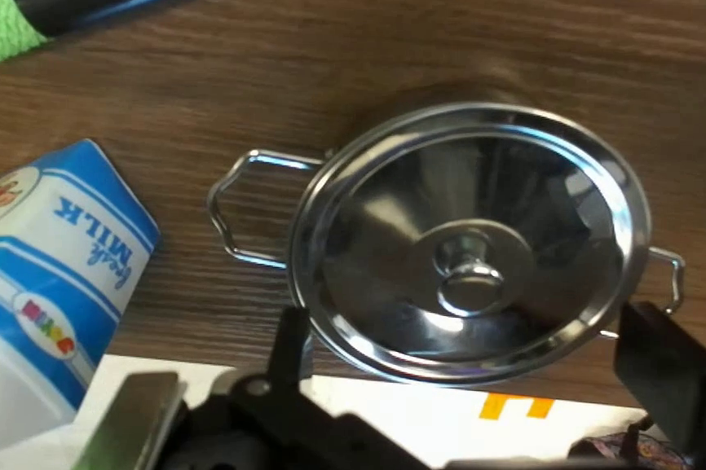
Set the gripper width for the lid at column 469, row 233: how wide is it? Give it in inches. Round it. 4 inches
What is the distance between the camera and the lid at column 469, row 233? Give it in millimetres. 170 millimetres
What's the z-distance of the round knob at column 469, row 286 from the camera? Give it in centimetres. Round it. 18 centimetres
